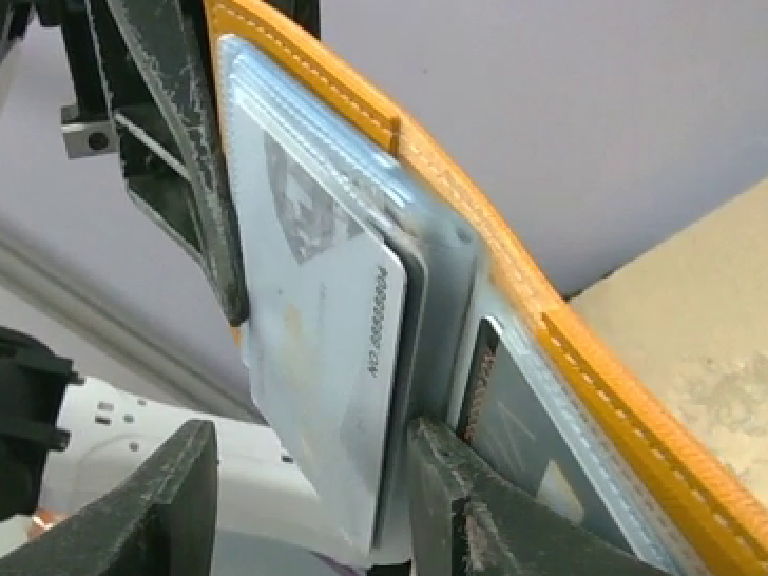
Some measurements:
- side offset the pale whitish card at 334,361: Right by 0.5 cm.
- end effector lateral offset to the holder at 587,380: Right by 3.6 cm.
